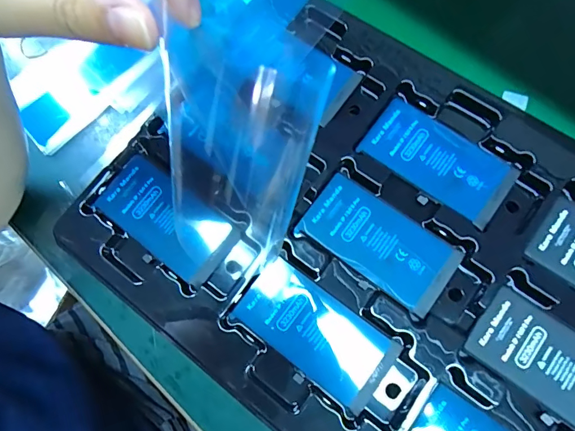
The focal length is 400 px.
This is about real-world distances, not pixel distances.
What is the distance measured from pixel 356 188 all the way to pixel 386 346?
0.299 ft

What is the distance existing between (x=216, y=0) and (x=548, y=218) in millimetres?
223

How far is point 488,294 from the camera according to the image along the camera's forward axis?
22.4 centimetres

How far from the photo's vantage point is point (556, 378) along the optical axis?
0.704ft

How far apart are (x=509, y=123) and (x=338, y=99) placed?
0.10 m

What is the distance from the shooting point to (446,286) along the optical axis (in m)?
0.23

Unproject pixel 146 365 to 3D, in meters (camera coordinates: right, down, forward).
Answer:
(-0.110, 0.117, 0.308)

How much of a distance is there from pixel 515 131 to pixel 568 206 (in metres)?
0.05

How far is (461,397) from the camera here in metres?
0.21

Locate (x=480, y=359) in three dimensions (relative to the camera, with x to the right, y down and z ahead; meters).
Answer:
(0.101, 0.075, 0.218)

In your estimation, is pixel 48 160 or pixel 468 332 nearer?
pixel 468 332

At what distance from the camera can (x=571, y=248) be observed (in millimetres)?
231

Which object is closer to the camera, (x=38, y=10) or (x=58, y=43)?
(x=38, y=10)

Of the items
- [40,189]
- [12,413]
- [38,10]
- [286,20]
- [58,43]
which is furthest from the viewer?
[58,43]

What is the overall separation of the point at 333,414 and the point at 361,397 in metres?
0.02

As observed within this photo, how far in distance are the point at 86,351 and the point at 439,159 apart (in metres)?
0.36

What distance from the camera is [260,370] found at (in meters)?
0.22

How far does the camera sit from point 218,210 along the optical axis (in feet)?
0.79

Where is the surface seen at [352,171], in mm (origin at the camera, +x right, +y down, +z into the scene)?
(39, -26, 245)

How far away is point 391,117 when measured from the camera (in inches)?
9.97

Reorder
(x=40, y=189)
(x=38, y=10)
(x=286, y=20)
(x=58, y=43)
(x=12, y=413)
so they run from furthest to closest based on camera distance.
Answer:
(x=58, y=43)
(x=40, y=189)
(x=286, y=20)
(x=12, y=413)
(x=38, y=10)

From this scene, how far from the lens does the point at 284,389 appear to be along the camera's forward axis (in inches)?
8.53
